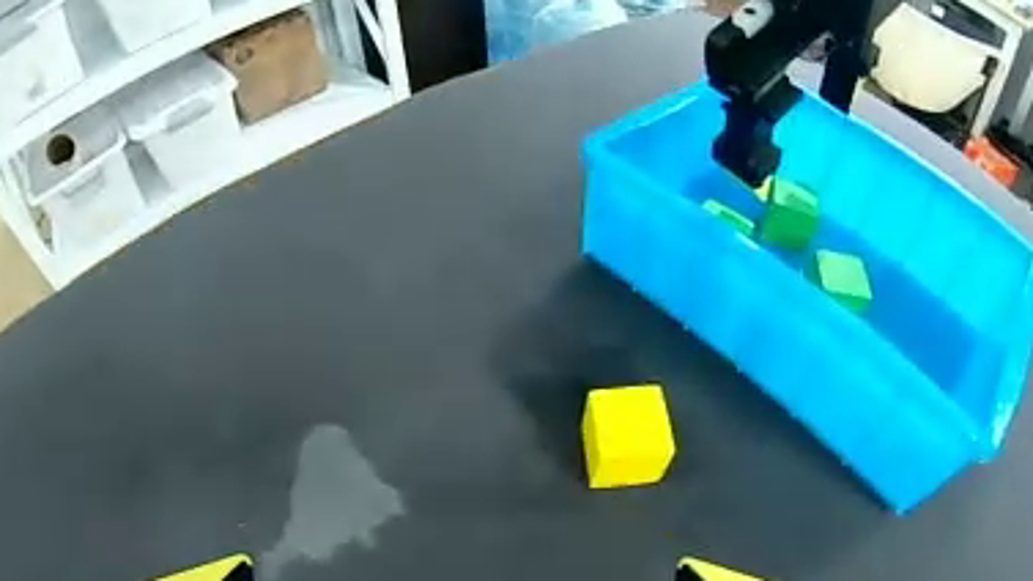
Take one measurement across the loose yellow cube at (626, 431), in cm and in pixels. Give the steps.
Real size ≈ 4.1 cm
Edges: (623, 388), (632, 487)
Size in the image = √((632 - 623)² + (487 - 388)²) = 99 px
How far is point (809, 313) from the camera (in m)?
0.197
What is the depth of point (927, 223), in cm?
25.1
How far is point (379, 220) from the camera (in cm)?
34.2
